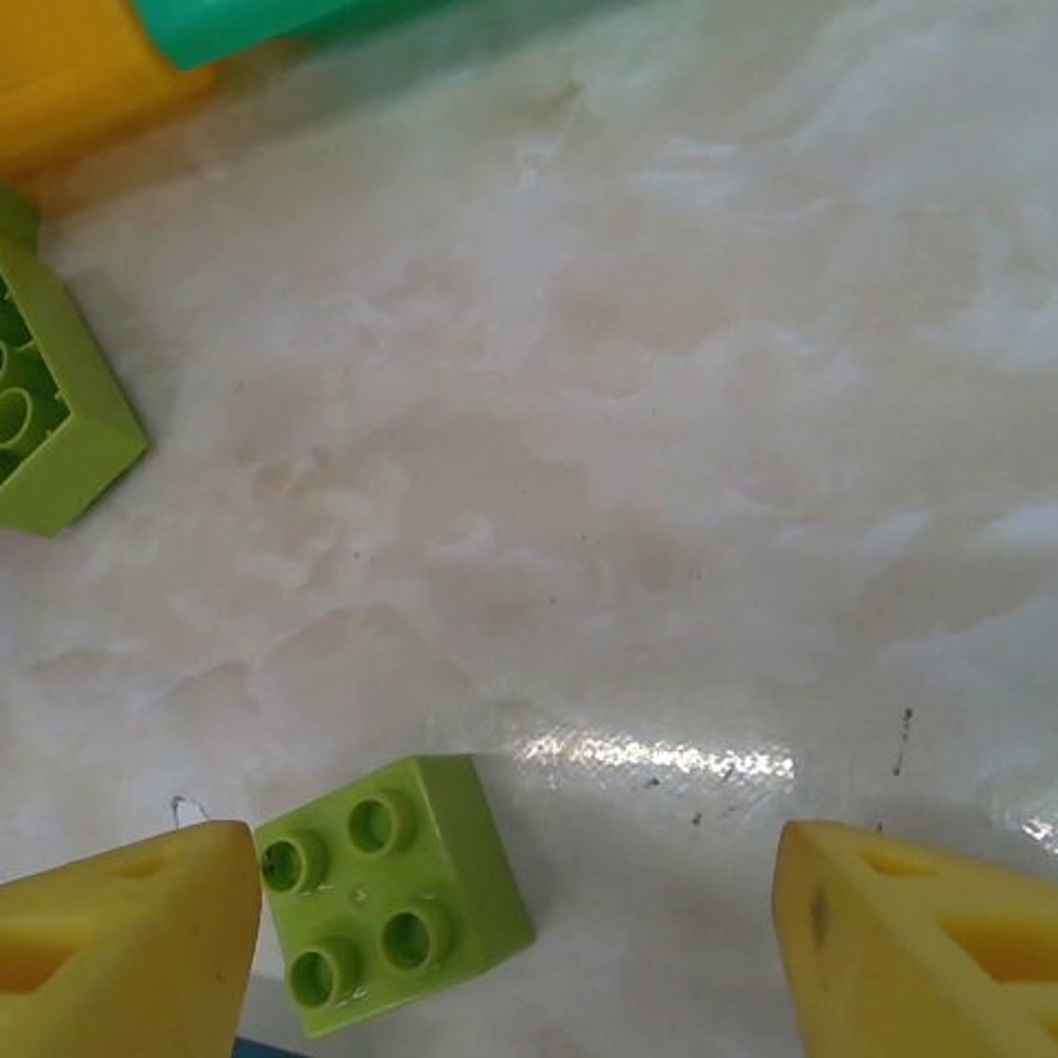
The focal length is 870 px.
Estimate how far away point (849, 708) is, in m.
0.12
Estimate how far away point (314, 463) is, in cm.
17.1
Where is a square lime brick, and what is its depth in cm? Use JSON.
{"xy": [391, 882], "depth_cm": 12.4}
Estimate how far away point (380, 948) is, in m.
0.12
